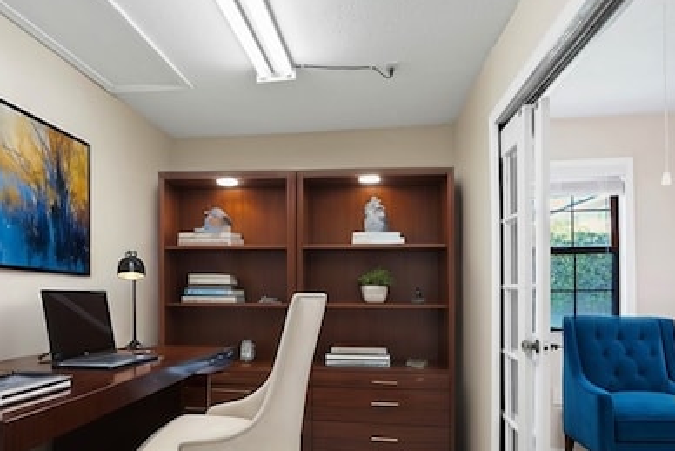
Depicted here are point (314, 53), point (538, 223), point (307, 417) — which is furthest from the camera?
point (307, 417)

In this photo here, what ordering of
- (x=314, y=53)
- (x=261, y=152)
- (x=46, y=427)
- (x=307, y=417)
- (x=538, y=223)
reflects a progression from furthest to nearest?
(x=261, y=152)
(x=307, y=417)
(x=314, y=53)
(x=538, y=223)
(x=46, y=427)

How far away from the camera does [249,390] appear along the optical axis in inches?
138

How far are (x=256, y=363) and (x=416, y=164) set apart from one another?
5.98 feet

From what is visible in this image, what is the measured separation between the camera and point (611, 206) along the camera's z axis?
4.24 metres

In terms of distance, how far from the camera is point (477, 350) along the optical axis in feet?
10.4

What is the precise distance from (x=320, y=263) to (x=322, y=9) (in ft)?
6.53

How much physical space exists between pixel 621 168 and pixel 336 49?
2421 millimetres

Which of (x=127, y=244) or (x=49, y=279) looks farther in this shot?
(x=127, y=244)

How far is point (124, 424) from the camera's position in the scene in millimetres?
2651

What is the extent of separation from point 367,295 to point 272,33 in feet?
6.09

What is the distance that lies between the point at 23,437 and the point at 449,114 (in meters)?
3.23

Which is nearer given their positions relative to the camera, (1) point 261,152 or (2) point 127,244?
(2) point 127,244

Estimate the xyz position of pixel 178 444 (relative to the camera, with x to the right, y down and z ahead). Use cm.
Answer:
(-60, 83, 198)

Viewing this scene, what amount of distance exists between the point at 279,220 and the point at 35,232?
6.03ft

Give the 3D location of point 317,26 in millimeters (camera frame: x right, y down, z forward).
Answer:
(-97, -883, 2545)

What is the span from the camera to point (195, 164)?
14.0ft

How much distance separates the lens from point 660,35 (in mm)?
2907

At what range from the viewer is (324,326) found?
395cm

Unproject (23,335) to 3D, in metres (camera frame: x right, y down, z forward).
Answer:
(-1.47, 0.51, 2.45)

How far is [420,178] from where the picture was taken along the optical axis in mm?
3847

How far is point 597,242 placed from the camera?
4263 mm

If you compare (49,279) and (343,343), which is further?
(343,343)
